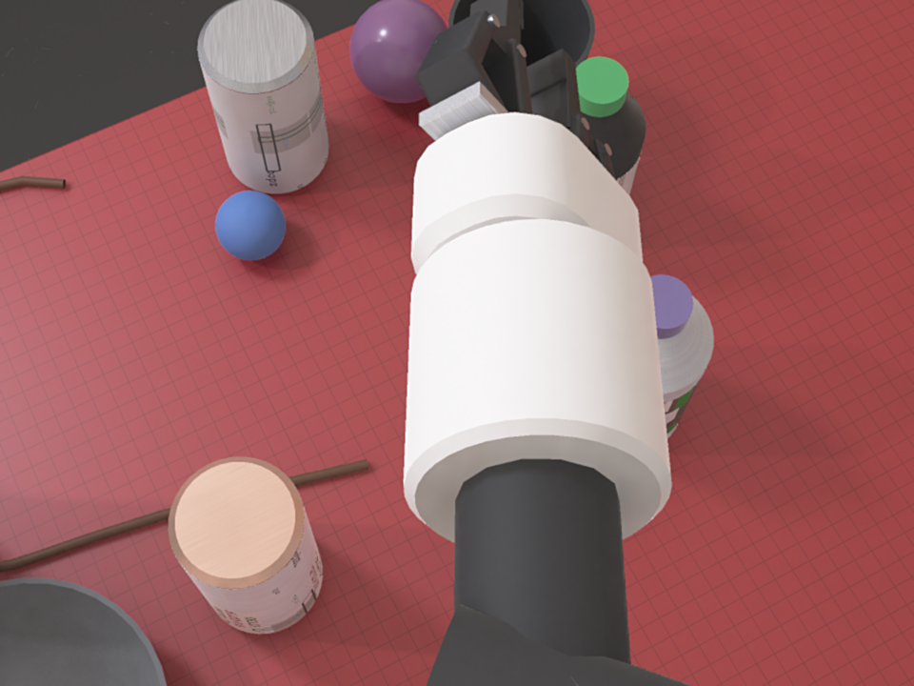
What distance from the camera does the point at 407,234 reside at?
2.756 feet

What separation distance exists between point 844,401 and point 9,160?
132.4cm

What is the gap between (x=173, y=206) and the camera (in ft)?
2.774

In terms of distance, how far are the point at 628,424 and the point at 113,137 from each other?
0.614 m

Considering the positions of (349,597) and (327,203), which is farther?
(327,203)

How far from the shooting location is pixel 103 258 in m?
0.830

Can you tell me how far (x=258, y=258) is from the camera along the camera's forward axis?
814 mm

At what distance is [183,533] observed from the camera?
0.638 meters

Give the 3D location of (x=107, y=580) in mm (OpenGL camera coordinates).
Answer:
(-198, -135, -751)

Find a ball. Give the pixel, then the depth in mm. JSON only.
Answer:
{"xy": [393, 48], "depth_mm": 822}

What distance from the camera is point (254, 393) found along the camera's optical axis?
2.614ft

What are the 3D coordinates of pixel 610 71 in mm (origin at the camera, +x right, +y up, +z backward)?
(83, 147, -717)

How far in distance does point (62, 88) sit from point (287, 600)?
132.5 centimetres

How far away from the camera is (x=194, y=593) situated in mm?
749

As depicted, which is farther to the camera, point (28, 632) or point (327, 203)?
point (327, 203)

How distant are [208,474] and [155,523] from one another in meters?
0.132

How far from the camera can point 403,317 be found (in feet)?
2.682

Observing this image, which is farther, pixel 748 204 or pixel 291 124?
pixel 748 204
